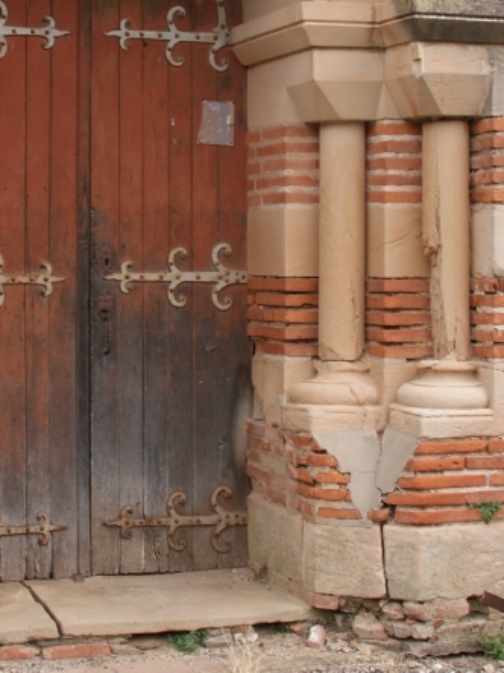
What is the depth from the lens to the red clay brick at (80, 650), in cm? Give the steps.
Edge pixels: (41, 651), (112, 649)
True size across the view ≈ 24.7 cm
Apparent size = √((112 - 41)² + (651 - 649)²) = 71 px
Focal length ≈ 1480 px
Depth = focal length · true size / apparent size = 1480 · 24.7 / 71 = 514.9 cm
